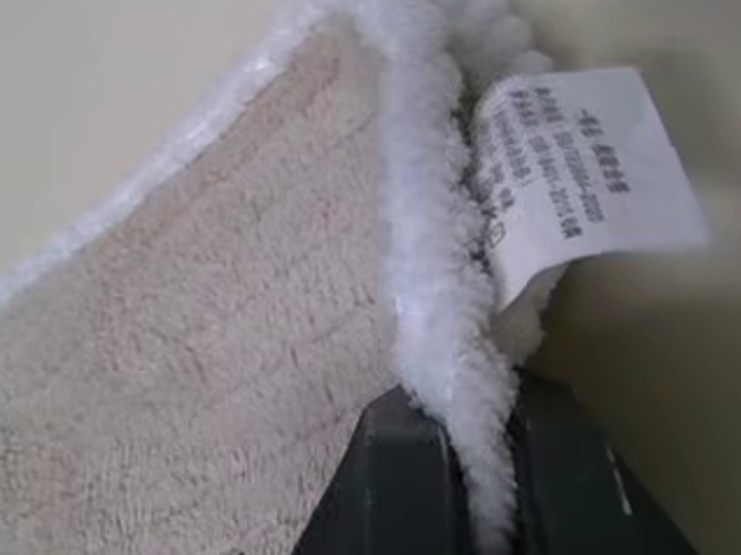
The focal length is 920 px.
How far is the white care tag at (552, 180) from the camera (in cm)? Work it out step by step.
Actual size ≈ 1.9 cm
Edges: (484, 205), (670, 138)
Size in the image = √((670 − 484)² + (205 − 138)²) = 198 px
Distance = focal length × actual size / size in the image = 920 × 1.9 / 198 = 8.8 cm
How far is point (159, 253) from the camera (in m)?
0.130
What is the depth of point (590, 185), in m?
0.082
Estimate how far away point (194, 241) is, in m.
0.126
